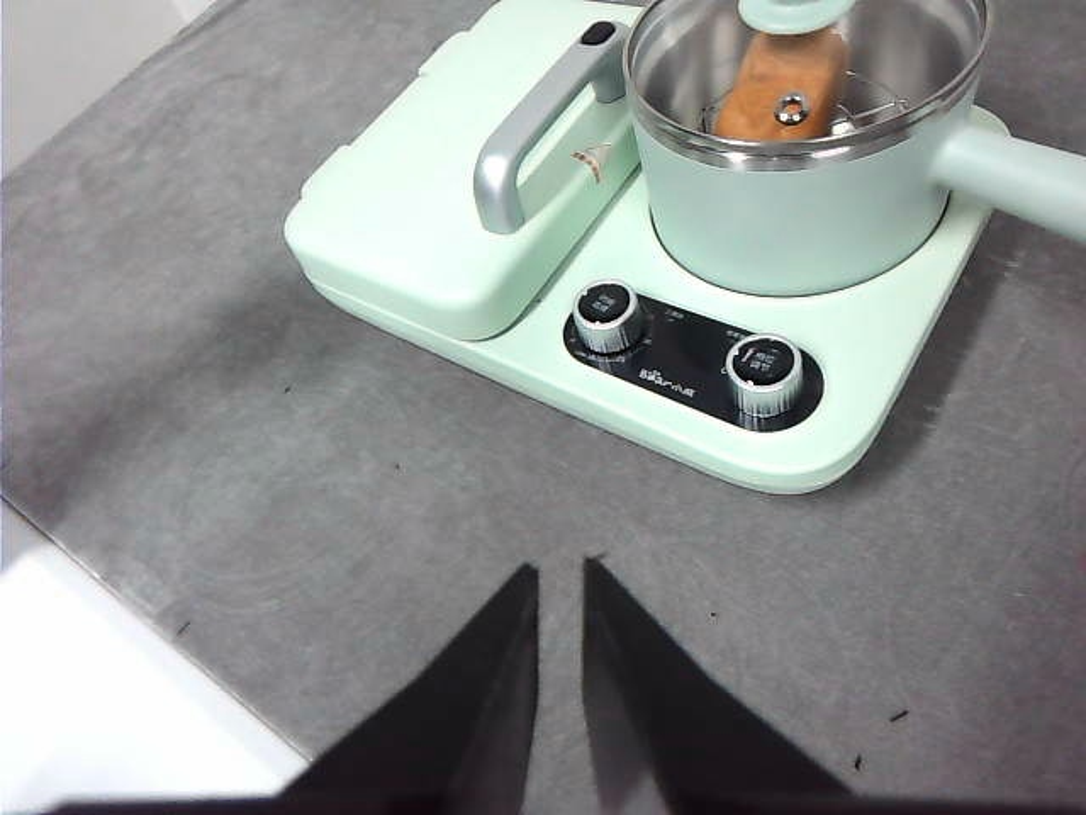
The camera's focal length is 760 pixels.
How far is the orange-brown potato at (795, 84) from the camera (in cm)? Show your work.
True span ≈ 5.0 cm
Edge pixels: (735, 84), (844, 84)
Span in the image = 844 − 735 = 109 px
Distance = focal length × true span ÷ span in the image = 760 × 5.0 ÷ 109 = 34.9 cm
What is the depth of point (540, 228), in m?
0.404
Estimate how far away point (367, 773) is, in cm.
6.9
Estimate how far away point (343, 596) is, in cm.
41.0
